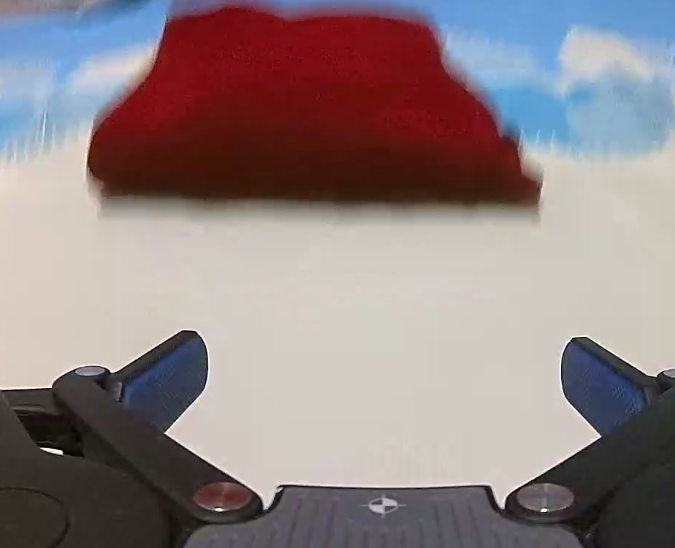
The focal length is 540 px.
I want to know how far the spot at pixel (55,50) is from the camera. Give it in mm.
Somewhere near 718 mm.
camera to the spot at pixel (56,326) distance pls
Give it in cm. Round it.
I'd say 32 cm.
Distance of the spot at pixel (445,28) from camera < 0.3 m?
No
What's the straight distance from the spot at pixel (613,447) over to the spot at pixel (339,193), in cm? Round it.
I get 31 cm.
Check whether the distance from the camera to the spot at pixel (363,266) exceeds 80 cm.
No
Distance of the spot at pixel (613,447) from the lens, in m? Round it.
I'd estimate 0.07 m.
